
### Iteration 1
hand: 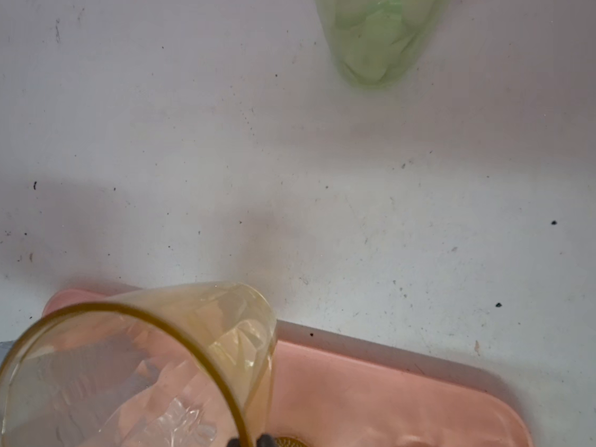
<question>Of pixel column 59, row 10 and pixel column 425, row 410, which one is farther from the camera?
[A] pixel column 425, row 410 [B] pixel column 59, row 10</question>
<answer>B</answer>
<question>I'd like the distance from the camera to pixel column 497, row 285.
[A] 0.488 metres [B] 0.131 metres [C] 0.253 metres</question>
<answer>C</answer>
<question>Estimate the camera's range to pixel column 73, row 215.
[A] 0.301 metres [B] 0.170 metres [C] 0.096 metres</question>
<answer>A</answer>
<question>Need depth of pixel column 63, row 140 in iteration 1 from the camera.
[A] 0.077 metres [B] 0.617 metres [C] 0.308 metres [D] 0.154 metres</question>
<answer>C</answer>
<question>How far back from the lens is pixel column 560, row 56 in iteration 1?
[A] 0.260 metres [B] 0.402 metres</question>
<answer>A</answer>

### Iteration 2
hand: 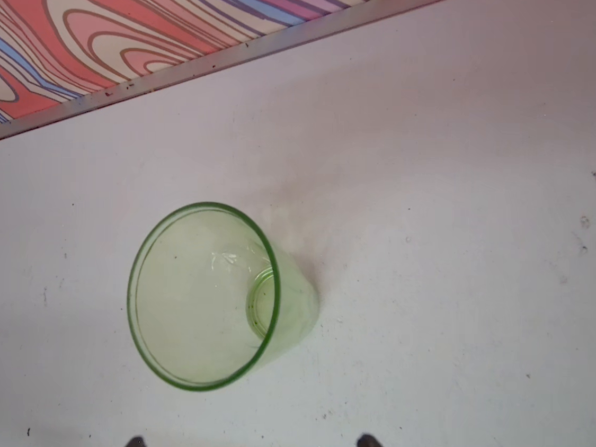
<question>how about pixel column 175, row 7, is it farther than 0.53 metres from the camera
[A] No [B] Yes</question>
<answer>A</answer>
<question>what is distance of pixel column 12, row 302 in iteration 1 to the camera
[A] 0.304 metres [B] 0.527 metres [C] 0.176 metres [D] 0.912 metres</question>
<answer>A</answer>
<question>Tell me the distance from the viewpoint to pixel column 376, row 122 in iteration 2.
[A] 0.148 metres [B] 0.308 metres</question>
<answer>B</answer>
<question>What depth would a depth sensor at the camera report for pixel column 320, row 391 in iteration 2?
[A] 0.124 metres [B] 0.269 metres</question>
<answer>B</answer>
